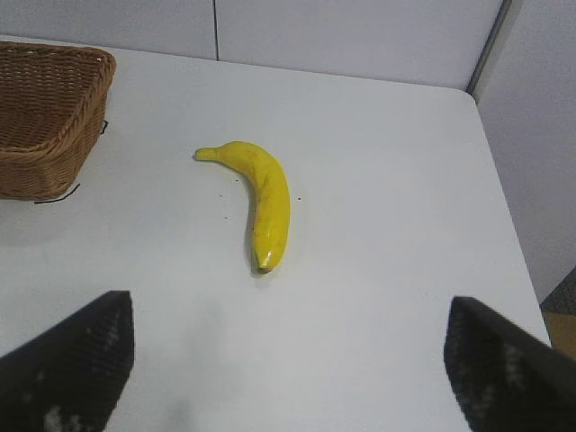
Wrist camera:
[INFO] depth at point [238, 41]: 67 cm
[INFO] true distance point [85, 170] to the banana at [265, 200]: 21 cm
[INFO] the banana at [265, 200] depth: 46 cm
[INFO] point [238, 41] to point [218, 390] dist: 49 cm
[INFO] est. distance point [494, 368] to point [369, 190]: 44 cm
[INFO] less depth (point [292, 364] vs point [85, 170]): point [292, 364]
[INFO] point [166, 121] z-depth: 59 cm
